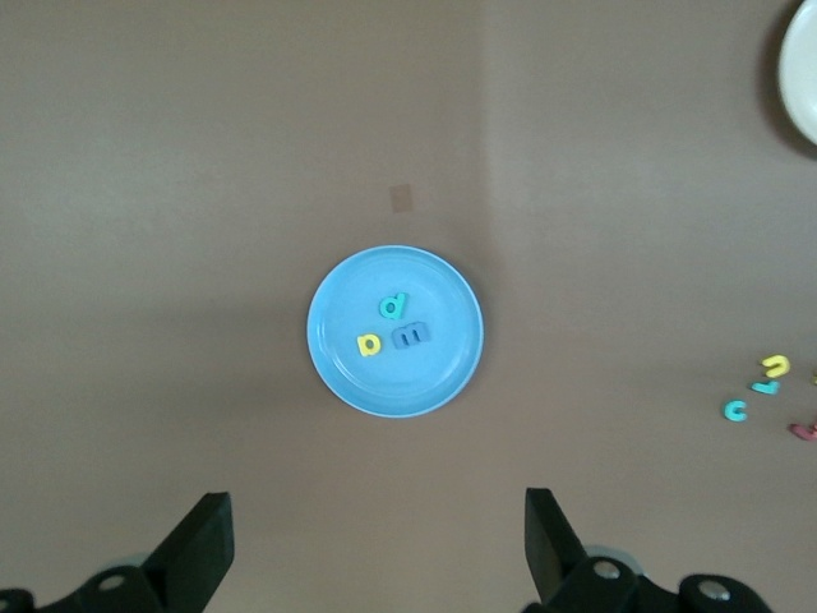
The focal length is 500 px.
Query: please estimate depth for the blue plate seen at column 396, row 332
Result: The range from the camera to the blue plate is 57.5 cm.
